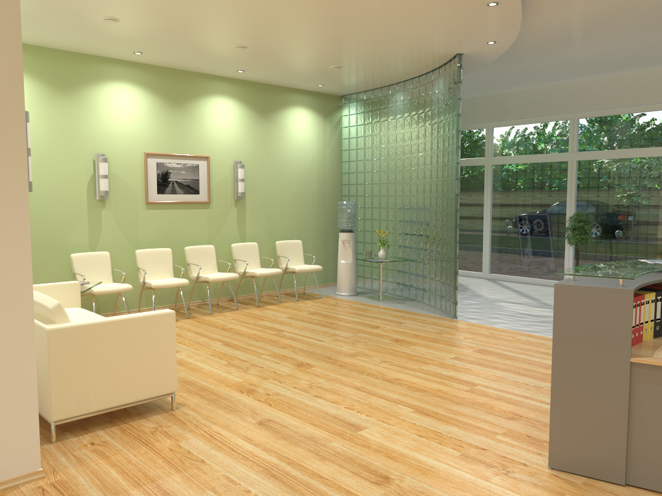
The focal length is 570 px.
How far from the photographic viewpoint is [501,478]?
319 cm

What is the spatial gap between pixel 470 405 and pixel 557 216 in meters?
6.68

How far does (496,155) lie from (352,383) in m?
7.33

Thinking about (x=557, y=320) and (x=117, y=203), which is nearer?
(x=557, y=320)

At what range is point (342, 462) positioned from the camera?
3.38 metres

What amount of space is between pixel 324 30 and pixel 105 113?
3.12 m

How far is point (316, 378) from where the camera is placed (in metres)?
4.95

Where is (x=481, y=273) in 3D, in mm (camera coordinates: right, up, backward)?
(2955, -500, -11224)

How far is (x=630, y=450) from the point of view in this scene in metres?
3.08

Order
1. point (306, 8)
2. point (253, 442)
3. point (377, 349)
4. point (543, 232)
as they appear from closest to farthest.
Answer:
point (253, 442), point (306, 8), point (377, 349), point (543, 232)

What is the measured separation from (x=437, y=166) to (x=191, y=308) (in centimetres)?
401

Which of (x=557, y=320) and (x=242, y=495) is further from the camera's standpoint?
(x=557, y=320)

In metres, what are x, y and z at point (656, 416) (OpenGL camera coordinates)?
(1.70, -0.89, -3.00)

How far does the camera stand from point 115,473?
3.25 meters

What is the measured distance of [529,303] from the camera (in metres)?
8.54

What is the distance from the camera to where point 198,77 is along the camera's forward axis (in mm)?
8195

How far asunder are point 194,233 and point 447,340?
4026 millimetres

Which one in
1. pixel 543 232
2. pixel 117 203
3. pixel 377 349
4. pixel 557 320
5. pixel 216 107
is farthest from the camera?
pixel 543 232

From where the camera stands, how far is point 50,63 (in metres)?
6.86

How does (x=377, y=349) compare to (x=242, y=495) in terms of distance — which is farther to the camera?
(x=377, y=349)

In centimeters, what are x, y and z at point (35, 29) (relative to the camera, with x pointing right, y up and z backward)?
(-315, 233, -611)

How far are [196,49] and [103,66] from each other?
4.32 feet

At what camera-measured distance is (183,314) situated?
25.3ft
